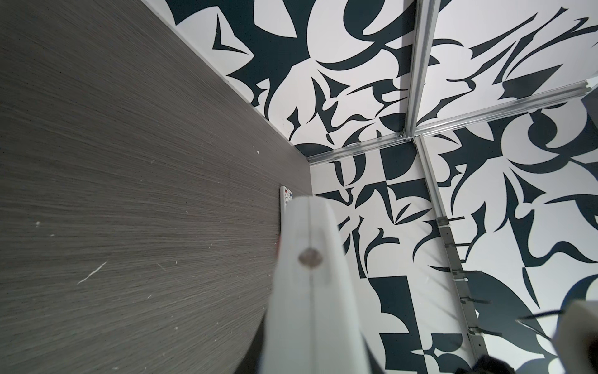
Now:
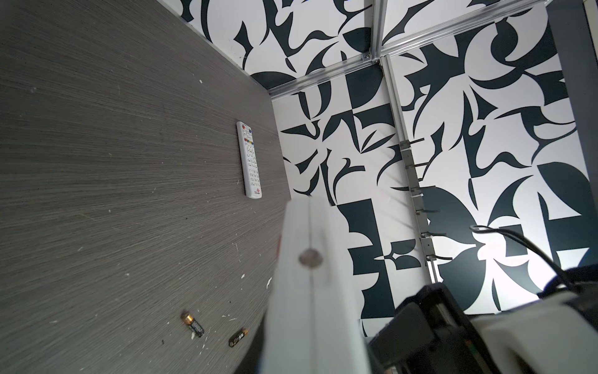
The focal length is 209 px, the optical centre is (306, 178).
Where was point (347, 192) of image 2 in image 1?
[379, 265]
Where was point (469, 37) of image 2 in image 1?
[503, 124]
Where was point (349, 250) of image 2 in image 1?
[381, 335]
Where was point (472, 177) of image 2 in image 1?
[526, 266]
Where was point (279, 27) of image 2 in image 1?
[325, 111]
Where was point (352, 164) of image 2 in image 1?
[385, 234]
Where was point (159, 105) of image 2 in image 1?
[226, 171]
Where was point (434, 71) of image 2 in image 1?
[470, 152]
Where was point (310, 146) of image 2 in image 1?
[342, 211]
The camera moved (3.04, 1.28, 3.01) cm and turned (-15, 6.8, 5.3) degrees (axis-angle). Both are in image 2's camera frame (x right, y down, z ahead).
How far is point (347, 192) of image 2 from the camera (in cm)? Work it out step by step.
Same point in image 1: (379, 265)
Lens distortion: small, but non-square pixels can throw off triangulation
Depth ≈ 81.8 cm
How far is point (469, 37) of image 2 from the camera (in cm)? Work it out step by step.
Same point in image 1: (503, 124)
Lens distortion: small, but non-square pixels can throw off triangulation
Depth ≈ 70.7 cm
